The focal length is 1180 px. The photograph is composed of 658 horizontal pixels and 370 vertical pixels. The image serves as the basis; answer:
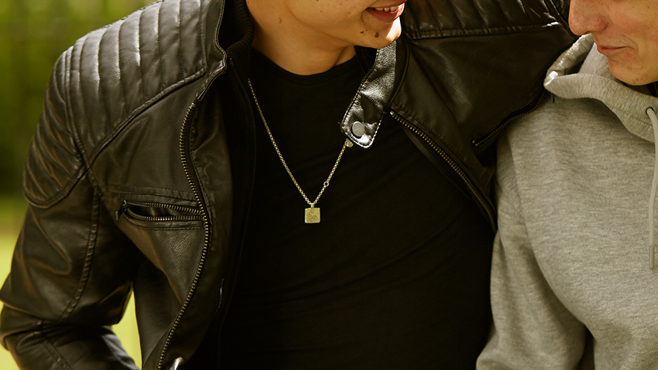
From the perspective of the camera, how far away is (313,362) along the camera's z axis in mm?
2543

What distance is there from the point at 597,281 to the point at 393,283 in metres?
0.48

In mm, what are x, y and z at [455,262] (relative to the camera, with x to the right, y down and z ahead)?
(272, 166, 2526)

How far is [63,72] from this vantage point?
246 cm

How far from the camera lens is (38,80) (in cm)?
1348

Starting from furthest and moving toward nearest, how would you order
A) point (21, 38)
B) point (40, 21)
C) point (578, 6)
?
point (40, 21)
point (21, 38)
point (578, 6)

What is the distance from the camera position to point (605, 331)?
224 centimetres

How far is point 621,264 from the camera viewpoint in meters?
2.22

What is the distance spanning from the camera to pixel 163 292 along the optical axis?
253cm

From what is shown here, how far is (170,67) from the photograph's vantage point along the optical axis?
2397 millimetres

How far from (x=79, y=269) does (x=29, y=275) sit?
0.12 metres

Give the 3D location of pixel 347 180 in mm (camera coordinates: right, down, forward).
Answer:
(41, -10, 2522)

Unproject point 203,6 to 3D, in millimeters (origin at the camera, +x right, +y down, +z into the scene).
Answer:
(-267, -382, 2511)

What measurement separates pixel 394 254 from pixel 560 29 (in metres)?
0.59

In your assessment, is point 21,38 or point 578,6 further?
point 21,38

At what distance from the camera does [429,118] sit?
239 centimetres

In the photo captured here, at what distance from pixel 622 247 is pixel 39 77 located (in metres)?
11.9

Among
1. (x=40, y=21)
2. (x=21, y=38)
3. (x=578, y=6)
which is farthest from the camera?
(x=40, y=21)

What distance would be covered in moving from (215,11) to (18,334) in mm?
826

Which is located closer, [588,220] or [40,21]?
[588,220]

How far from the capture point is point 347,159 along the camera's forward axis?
2.52 m

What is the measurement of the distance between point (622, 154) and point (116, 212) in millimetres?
1014

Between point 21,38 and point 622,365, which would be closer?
point 622,365
